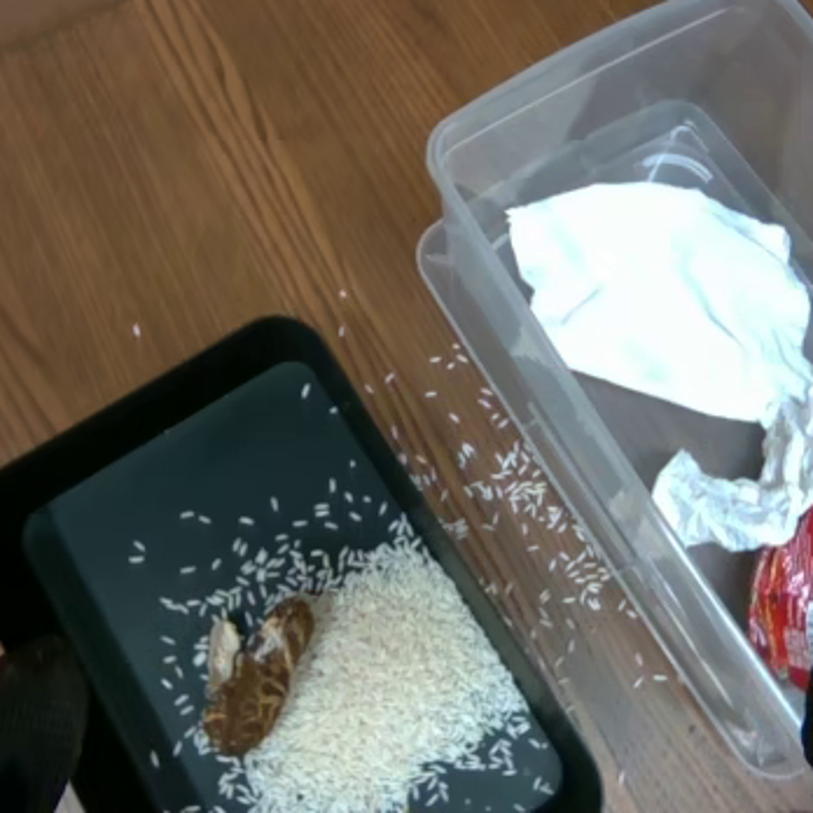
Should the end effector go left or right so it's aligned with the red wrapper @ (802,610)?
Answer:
right
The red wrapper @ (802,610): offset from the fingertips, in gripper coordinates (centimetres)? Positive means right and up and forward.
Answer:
16.7, -16.9, 21.0
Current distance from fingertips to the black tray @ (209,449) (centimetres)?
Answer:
31.3
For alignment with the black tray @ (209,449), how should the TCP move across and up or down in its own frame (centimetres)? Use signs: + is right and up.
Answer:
-12.2, -11.3
